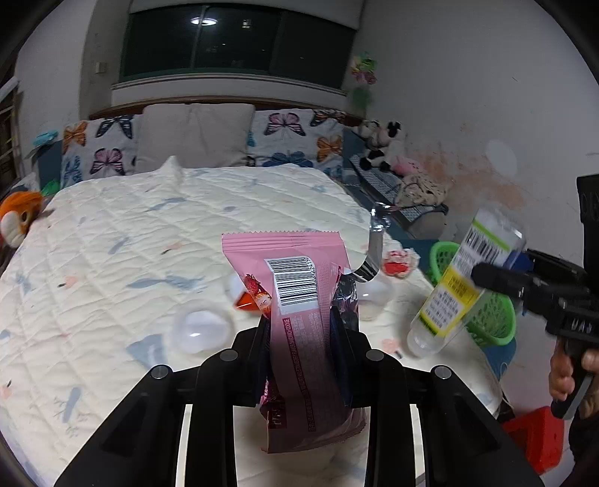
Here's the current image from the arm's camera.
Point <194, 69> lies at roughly 1290 mm from the camera.
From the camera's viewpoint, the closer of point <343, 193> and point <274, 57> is point <343, 193>.
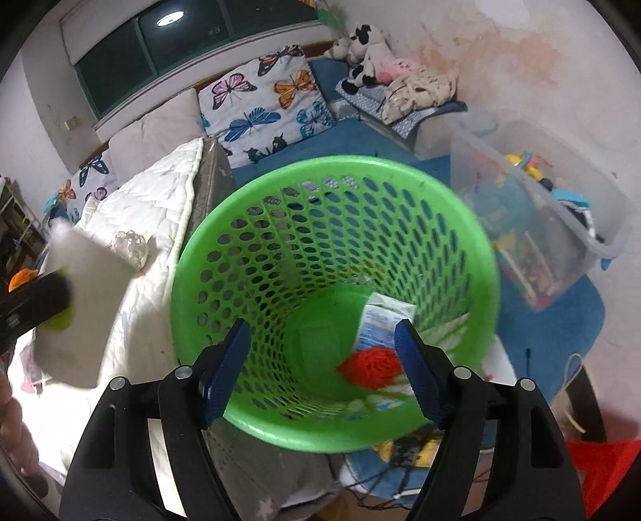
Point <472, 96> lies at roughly 583 mm from the camera.
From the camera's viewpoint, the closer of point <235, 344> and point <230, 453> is point <235, 344>.
